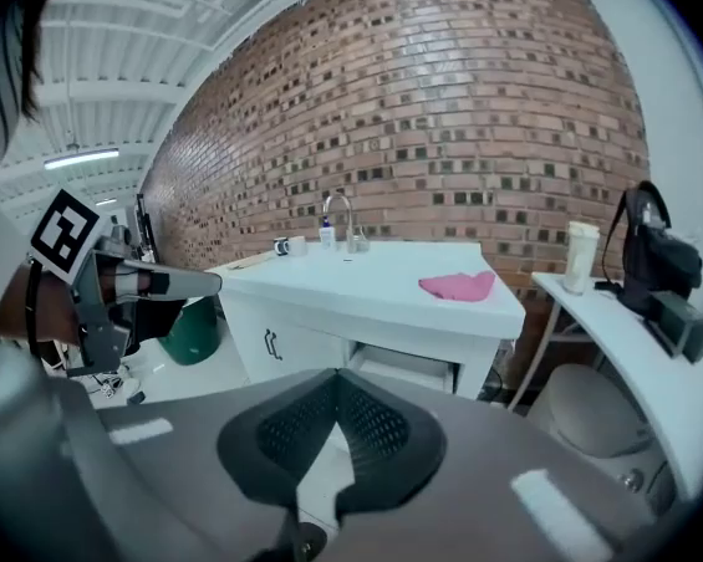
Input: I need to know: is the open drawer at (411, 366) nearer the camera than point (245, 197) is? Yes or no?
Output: yes
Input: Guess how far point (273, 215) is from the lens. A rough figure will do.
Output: about 103 centimeters
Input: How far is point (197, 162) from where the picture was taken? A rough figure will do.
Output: about 121 centimeters
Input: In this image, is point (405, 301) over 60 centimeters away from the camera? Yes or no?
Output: no
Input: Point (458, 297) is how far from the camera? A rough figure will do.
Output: about 34 centimeters
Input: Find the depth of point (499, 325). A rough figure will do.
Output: about 26 centimeters
